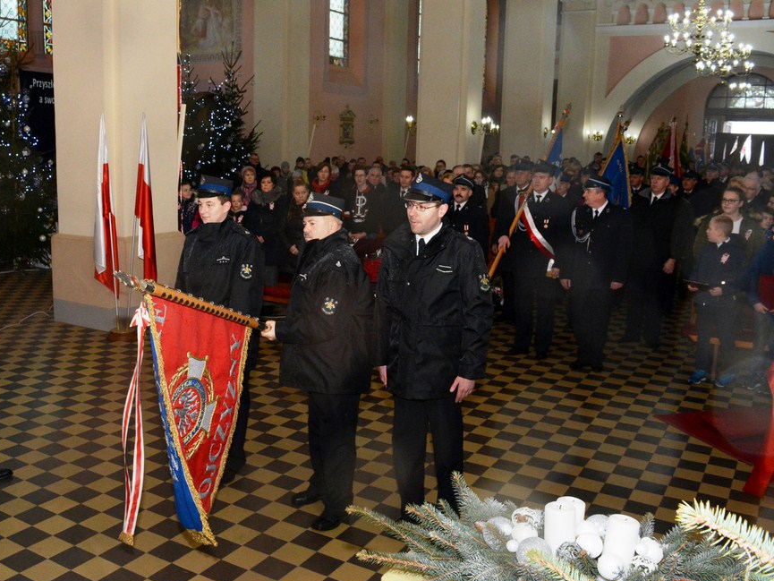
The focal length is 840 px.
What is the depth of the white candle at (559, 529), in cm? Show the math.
Edge pixels: (554, 501), (554, 552)
Physical span ~ 12.3 cm
Span in pixels = 552 - 501 = 51 px
Depth = focal length * physical span / span in pixels = 840 * 12.3 / 51 = 202.6 cm
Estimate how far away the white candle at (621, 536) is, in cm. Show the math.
Edge pixels: (623, 514), (623, 564)
Physical span ~ 11.3 cm
Span in pixels = 564 - 514 = 50 px
Depth = focal length * physical span / span in pixels = 840 * 11.3 / 50 = 189.8 cm
